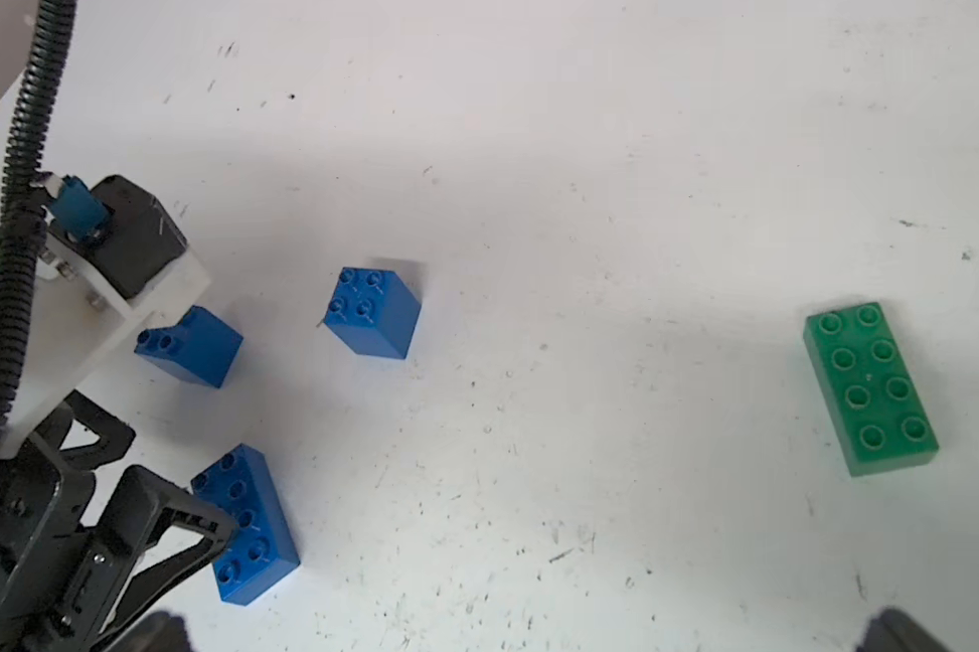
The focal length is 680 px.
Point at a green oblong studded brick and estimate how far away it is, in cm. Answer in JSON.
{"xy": [881, 424], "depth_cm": 27.7}
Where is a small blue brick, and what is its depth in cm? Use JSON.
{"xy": [237, 486], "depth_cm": 33.6}
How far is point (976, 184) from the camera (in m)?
0.336
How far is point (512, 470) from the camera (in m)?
0.326
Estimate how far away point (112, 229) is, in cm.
25.1
